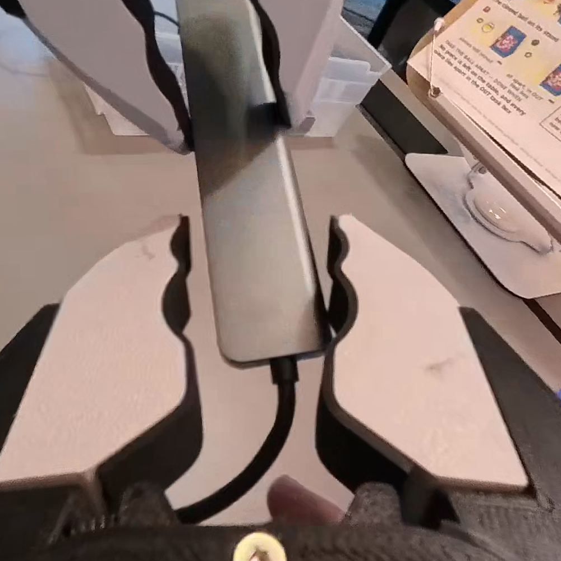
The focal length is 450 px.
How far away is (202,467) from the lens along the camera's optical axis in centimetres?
25.0

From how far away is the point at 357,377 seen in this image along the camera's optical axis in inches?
3.12

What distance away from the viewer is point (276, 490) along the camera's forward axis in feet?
0.846

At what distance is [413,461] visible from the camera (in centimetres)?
6.7

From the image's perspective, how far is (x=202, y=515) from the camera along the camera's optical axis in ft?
0.385

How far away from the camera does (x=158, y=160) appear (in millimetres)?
385

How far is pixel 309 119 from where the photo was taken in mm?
487

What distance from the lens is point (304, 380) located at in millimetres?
312

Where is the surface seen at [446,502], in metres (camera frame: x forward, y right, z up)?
(0.065, 0.022, -0.030)

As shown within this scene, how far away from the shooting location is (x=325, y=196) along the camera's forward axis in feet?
1.488
